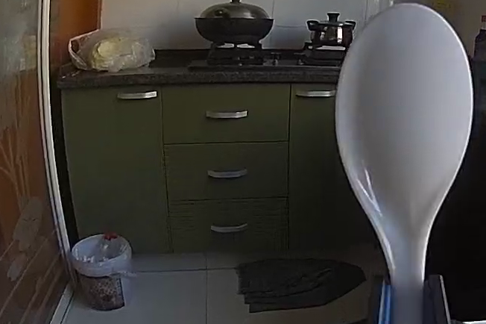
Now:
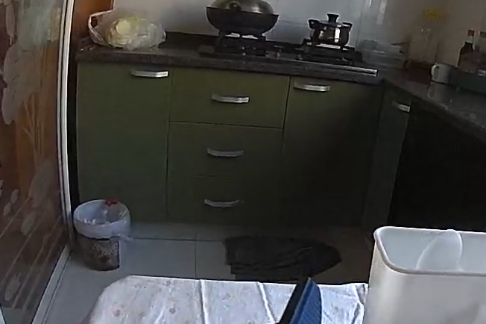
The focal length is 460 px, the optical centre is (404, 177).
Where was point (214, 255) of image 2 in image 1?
[226, 285]
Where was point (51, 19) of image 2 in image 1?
[23, 47]
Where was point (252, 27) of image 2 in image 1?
[246, 34]
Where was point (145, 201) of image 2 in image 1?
[147, 232]
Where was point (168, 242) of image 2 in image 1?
[177, 273]
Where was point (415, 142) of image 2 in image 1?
hidden
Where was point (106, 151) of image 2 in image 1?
[101, 182]
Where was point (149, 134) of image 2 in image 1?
[144, 161]
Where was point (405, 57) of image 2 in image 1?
hidden
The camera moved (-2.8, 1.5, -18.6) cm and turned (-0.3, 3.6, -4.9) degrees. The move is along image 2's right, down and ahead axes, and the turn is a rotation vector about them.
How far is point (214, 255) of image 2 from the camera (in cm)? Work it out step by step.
Same point in image 1: (226, 285)
Lens distortion: too large to triangulate
Depth ≈ 180.1 cm
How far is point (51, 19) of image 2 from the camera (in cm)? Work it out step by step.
Same point in image 1: (23, 47)
Lens distortion: too large to triangulate
Depth ≈ 110.5 cm
